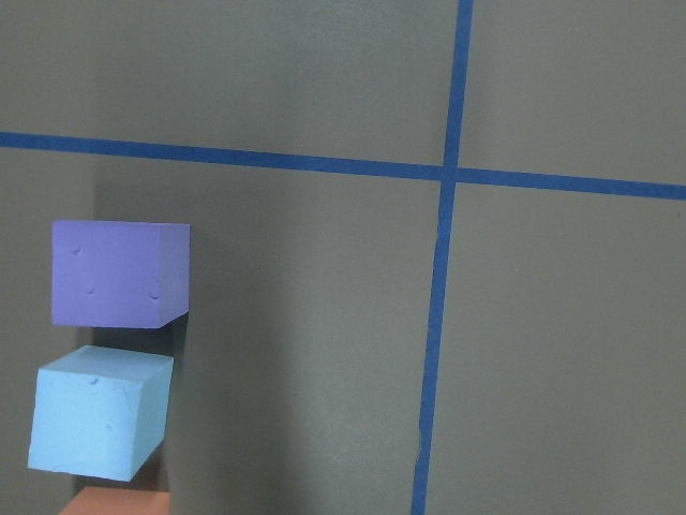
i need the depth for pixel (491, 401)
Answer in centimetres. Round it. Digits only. 35
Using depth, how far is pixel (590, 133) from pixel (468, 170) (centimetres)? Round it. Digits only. 9
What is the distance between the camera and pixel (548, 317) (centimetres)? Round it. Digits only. 35
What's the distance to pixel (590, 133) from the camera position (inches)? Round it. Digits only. 14
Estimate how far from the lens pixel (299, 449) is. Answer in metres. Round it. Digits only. 0.35
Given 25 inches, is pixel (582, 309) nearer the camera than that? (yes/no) yes
